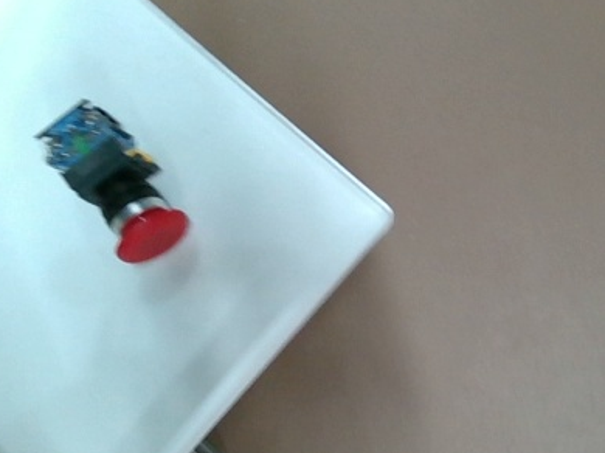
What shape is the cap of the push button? Round, like a mushroom head
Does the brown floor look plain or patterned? Plain, with no clear pattern
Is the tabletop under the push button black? No, the tabletop under the push button is white.
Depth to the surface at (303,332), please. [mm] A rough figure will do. Approximately 455 mm.
